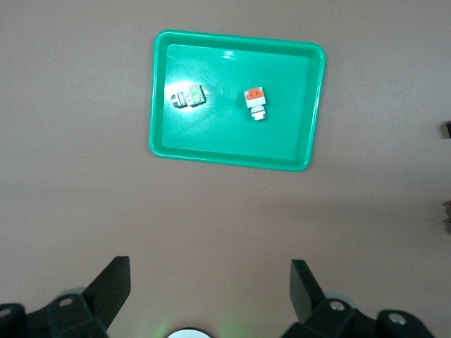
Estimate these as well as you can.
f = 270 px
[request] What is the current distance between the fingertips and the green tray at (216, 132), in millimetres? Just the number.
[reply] 446
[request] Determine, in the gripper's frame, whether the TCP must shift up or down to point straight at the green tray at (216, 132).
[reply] up
